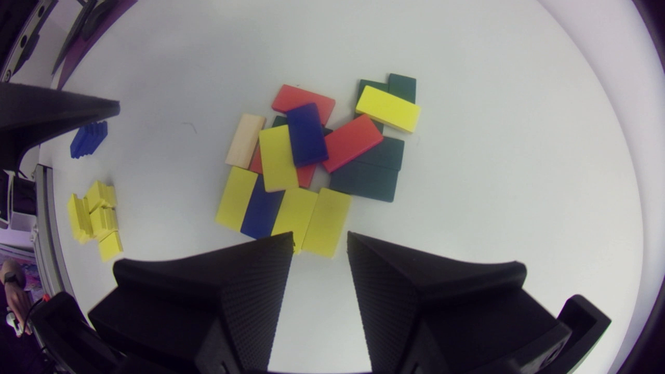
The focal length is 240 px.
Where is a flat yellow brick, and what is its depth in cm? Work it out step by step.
Position in the image: (327, 217)
Edge pixels: (316, 254), (337, 192)
Size in the image = √((337 − 316)² + (254 − 192)²) = 65 px
True size ≈ 4.1 cm
Distance = focal length × true size ÷ size in the image = 240 × 4.1 ÷ 65 = 15.1 cm
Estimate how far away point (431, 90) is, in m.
0.164
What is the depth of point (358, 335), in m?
0.135
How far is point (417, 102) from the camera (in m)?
0.163
